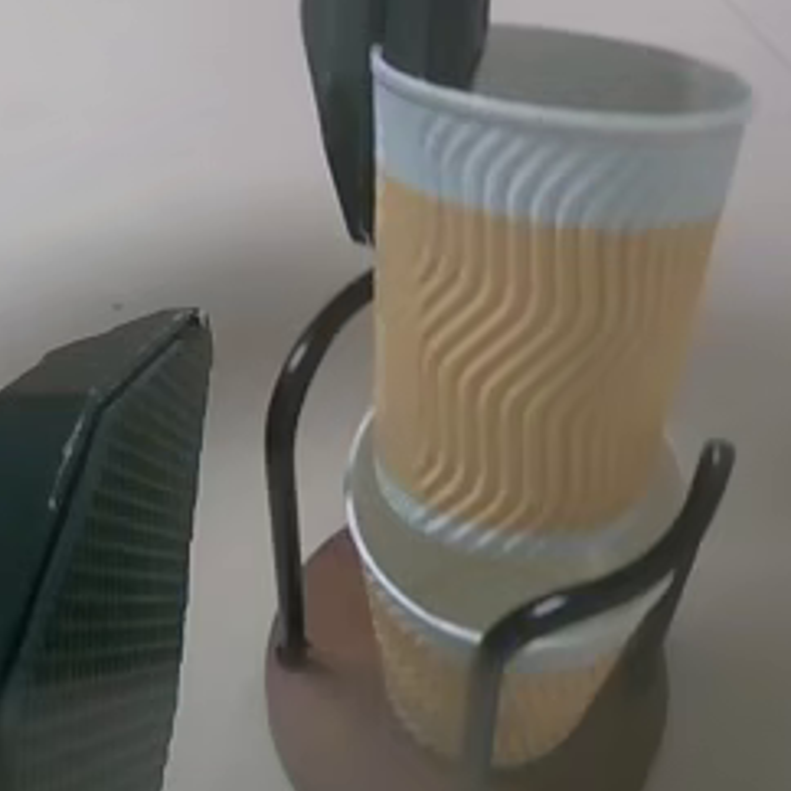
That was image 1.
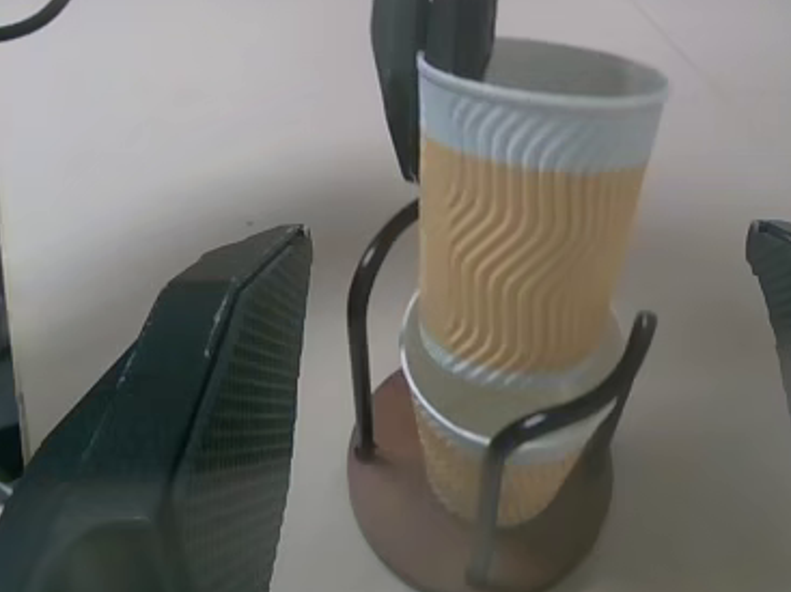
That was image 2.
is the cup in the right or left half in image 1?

Right

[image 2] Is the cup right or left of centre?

Right

